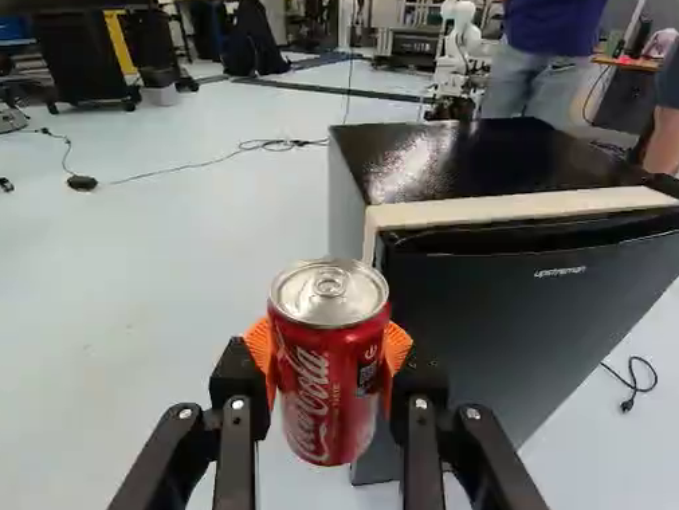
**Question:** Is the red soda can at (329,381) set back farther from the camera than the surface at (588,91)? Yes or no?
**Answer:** no

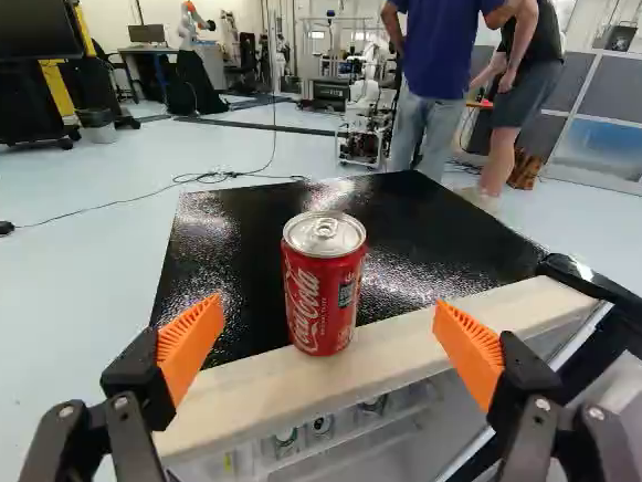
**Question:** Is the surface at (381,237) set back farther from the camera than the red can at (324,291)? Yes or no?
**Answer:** yes

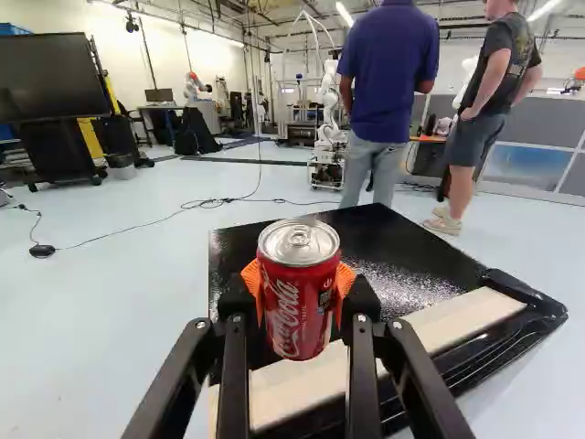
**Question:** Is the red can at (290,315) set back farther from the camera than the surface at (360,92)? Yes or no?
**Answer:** no

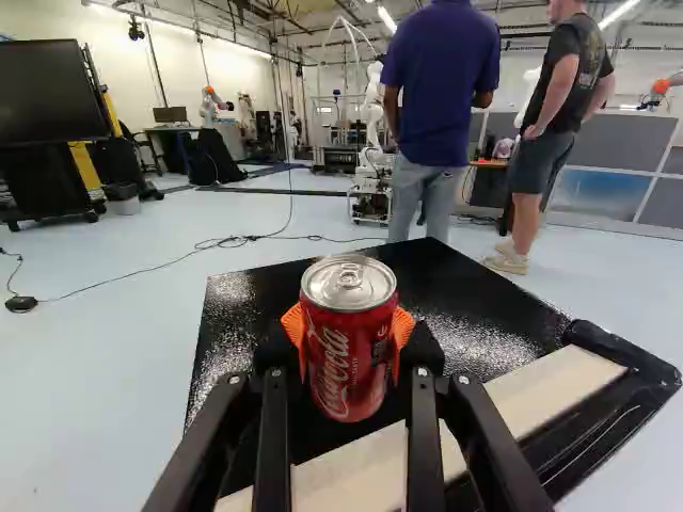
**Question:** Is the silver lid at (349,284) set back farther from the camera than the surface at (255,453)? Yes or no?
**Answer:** no

